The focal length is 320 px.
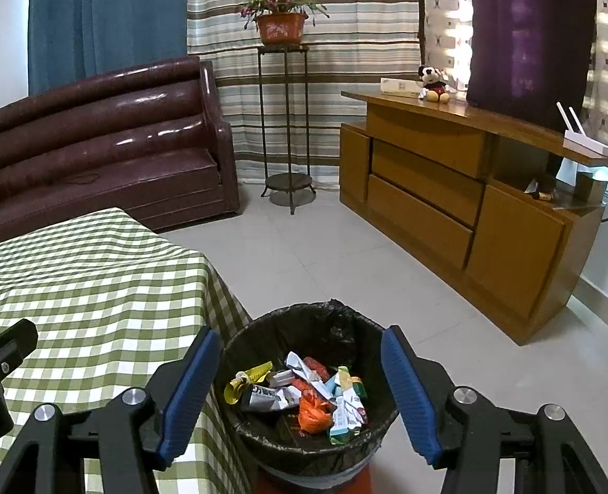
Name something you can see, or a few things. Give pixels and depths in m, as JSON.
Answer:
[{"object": "trash bin", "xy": [354, 333], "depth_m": 0.414}, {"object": "wooden cabinet", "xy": [459, 217], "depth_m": 1.080}]

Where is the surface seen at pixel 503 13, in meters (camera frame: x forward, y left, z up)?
(0.938, -0.877, 1.032)

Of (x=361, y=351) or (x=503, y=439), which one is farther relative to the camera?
(x=361, y=351)

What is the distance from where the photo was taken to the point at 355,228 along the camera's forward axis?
166.9cm

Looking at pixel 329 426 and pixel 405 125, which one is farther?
pixel 405 125

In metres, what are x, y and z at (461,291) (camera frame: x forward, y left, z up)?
(1.164, -0.621, -0.172)

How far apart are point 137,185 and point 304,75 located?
45.57 inches

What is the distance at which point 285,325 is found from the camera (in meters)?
0.432

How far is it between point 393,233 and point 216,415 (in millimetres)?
1400

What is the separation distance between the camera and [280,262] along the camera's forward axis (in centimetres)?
142.8

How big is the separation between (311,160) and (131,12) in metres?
1.672

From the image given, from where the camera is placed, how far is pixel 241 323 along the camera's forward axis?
46.0 centimetres

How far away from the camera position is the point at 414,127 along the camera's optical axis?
1.129 meters

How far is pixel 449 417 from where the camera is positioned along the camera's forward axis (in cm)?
7.0

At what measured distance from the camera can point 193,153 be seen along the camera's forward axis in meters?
1.815

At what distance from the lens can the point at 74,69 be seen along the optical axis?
61.13 inches

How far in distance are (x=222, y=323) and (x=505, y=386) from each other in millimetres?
875

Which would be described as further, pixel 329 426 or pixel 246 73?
pixel 246 73
